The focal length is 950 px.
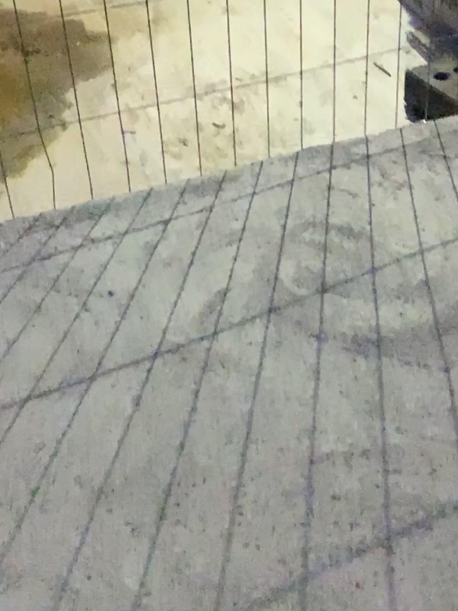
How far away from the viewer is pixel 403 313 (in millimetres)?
2054

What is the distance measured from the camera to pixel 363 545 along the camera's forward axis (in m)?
1.61

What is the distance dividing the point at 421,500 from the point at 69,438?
26.3 inches

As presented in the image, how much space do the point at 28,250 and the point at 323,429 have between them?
3.07 ft

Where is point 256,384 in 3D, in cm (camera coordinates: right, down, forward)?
(6, 16, 192)

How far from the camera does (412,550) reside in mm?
1601

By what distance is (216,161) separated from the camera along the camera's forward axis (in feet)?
10.1

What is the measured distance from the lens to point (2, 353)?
6.73ft

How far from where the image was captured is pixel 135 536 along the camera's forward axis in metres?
1.67

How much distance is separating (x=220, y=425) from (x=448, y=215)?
33.8 inches

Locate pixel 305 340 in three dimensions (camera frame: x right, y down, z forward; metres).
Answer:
(0.16, 0.07, 2.01)

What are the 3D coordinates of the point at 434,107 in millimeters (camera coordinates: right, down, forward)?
(730, -698, 3291)

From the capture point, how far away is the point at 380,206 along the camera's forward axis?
2367mm

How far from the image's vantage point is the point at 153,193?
8.37 ft

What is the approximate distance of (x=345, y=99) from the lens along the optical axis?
11.3ft
